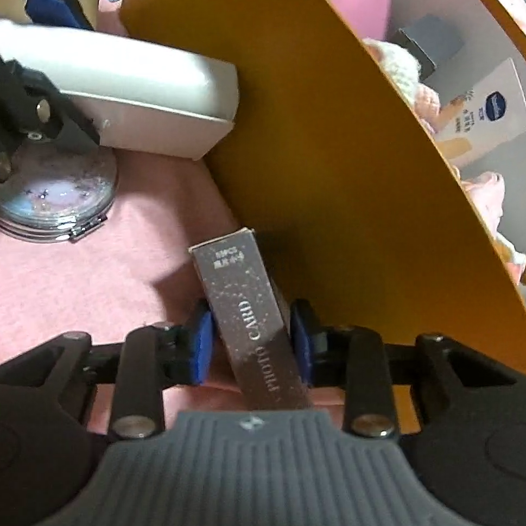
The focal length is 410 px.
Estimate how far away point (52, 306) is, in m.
0.154
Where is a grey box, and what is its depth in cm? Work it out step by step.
Location: (239, 289)
Opposite edges: (221, 337), (281, 315)
Size in the image = sqrt((281 - 221)^2 + (337 - 315)^2) = 64 px
True size ≈ 2.1 cm
Distance = focal length * true size / size in the image = 410 * 2.1 / 64 = 13.5 cm
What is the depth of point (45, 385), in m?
0.063
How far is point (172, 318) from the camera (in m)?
0.175
